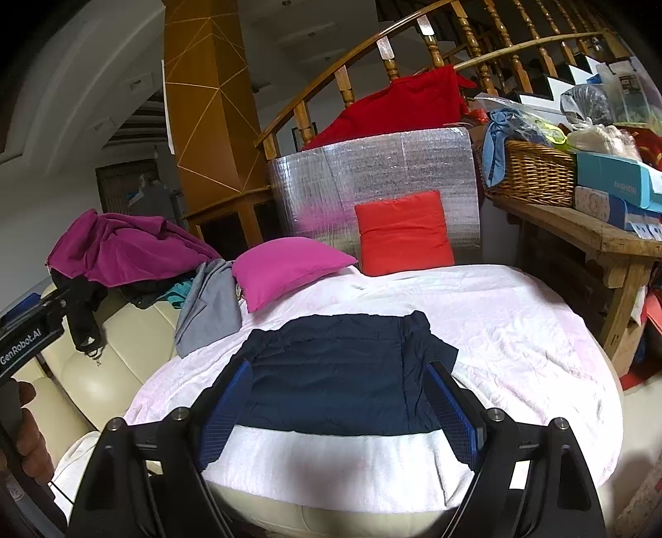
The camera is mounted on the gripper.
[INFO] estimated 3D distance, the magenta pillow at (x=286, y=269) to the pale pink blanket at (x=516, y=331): 69.4 cm
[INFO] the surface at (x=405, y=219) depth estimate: 105.9 cm
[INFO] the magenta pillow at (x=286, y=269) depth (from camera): 80.9 cm
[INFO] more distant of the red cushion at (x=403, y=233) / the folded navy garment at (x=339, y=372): the red cushion
